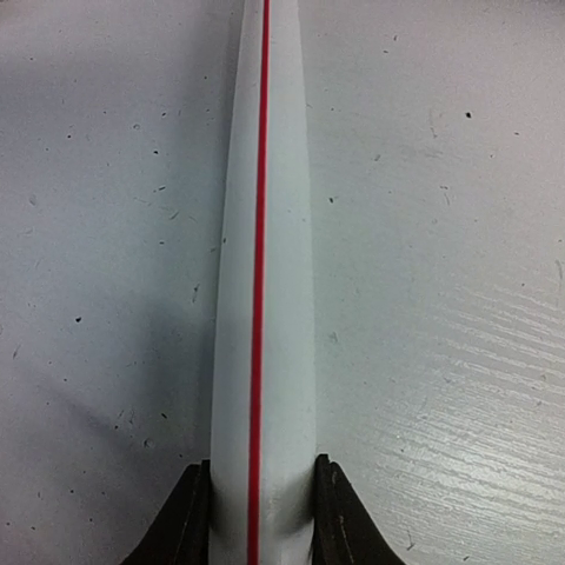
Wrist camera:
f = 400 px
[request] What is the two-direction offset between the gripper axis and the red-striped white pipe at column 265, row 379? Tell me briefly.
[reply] It's 0.1cm left and 2.3cm up.
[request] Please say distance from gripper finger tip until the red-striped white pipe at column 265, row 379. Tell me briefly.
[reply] It's 2.7cm.
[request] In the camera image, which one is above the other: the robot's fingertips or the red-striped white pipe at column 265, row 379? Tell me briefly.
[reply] The red-striped white pipe at column 265, row 379 appears above the robot's fingertips in the camera image.
